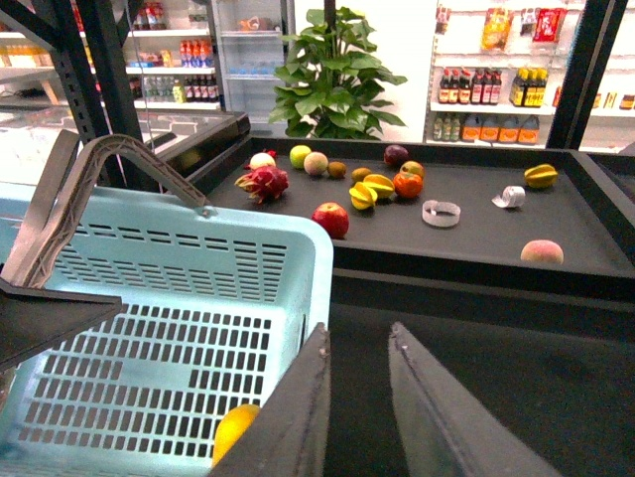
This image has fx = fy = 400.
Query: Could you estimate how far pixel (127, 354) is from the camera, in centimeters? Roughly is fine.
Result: It's about 48 cm away.
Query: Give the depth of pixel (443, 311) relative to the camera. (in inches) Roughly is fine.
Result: The camera is 28 in from pixel (443, 311).
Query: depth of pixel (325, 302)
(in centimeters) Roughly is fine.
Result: 33 cm from the camera.
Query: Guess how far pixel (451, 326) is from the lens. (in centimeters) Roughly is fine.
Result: Estimated at 71 cm.
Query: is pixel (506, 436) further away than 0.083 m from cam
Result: no
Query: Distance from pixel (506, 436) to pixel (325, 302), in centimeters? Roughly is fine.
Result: Just about 27 cm.
